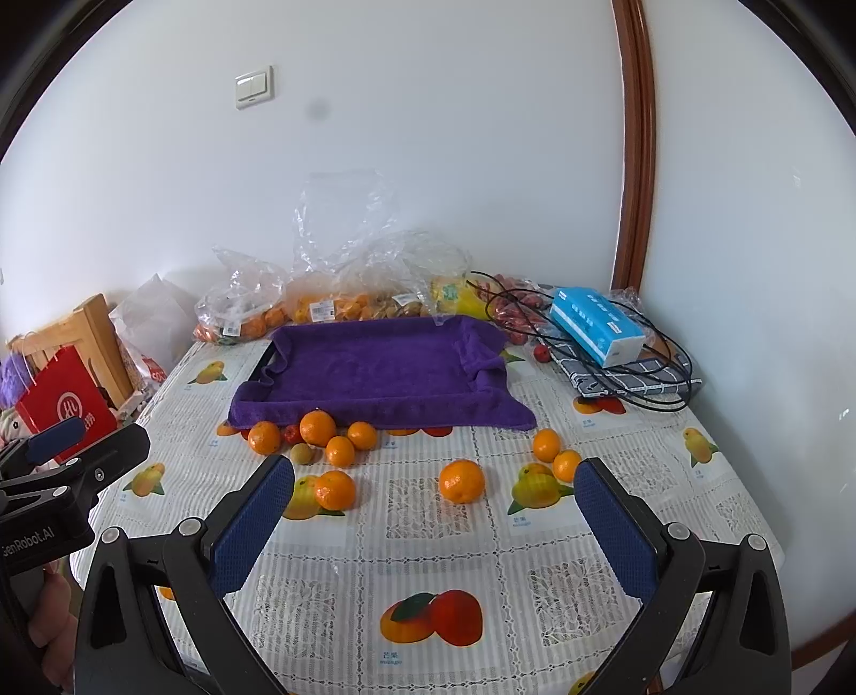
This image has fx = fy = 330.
(1) If your backpack had only a little room left, which would be harder to squeeze in: the blue tissue pack or the orange at pixel column 461, row 479?
Solution: the blue tissue pack
(2) If held right in front of the wrist camera, which would block more of the view, the orange at pixel column 461, row 479 or the blue tissue pack?
Solution: the blue tissue pack
(3) Suppose the blue tissue pack gets towed away from the orange at pixel column 461, row 479. Which side of the blue tissue pack is at the back, right or left?
Solution: left
(4) Nudging the blue tissue pack so it sits nearer the image's vertical centre line means moving it which way, right or left?
Solution: left
